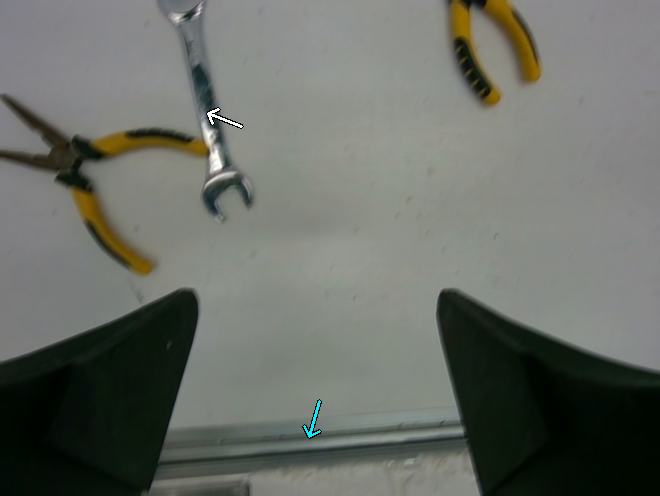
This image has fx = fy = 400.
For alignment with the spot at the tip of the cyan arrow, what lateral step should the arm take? Left: 1.4 cm
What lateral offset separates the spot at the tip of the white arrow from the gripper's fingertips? Left: 8.8 cm
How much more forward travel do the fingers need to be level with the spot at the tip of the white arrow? 19.2 cm
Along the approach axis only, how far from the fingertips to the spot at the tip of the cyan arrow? 1.6 cm
